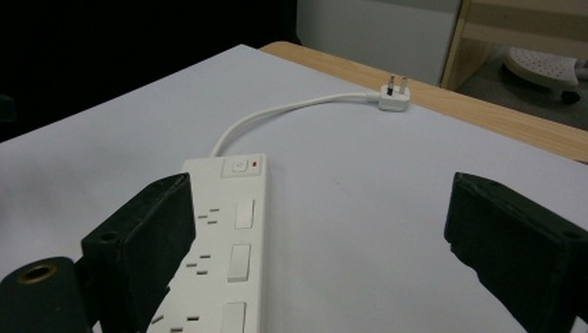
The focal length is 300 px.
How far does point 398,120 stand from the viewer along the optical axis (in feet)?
1.19

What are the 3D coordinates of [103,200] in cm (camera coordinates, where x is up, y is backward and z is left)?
(-3.5, -30.6, 19.4)

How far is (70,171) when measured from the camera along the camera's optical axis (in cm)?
34.4

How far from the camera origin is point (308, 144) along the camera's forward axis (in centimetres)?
34.4

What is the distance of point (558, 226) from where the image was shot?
67 mm

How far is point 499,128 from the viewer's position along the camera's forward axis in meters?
0.36

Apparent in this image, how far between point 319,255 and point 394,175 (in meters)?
0.12

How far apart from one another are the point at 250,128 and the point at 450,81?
51.88 inches

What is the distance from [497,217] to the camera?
7.8cm

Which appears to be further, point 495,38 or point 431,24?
point 431,24

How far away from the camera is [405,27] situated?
4.357 feet

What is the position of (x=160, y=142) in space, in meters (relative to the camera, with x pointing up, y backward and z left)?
(0.030, -0.371, 0.165)

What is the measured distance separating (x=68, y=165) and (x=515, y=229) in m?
0.42

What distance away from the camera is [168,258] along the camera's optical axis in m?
0.08

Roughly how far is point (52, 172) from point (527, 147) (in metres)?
0.52

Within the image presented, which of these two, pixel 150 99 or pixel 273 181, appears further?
pixel 150 99

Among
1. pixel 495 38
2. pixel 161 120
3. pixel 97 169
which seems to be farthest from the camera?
pixel 495 38
